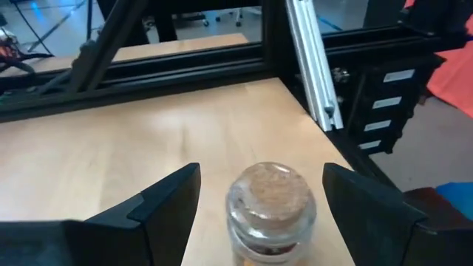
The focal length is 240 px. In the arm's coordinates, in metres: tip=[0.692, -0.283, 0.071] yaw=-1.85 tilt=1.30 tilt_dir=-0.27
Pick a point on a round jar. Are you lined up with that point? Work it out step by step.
Round jar: pixel (271, 203)
Where the gripper would land if lowered straight down: (260, 177)
Gap right in the image ≈ 0.003 m
Gap up in the image ≈ -0.018 m
Image right, in the arm's axes = (cos(yaw), sin(yaw)) = (cos(-1.85), sin(-1.85)) = (-0.276, -0.961)
Image up, in the arm's axes = (-sin(yaw), cos(yaw)) = (0.961, -0.276)
Move = gap right × image right + gap up × image up = 0.003 × (-0.276, -0.961) + (-0.018) × (0.961, -0.276) = (-0.018, 0.002) m
New position = tip + move = (0.692, -0.283) + (-0.018, 0.002) = (0.674, -0.281) m
Length of the move = √((-0.018)² + 0.002²) = 0.018 m
Lined up (within 0.02 m)? 0.018 < 0.02, so yes
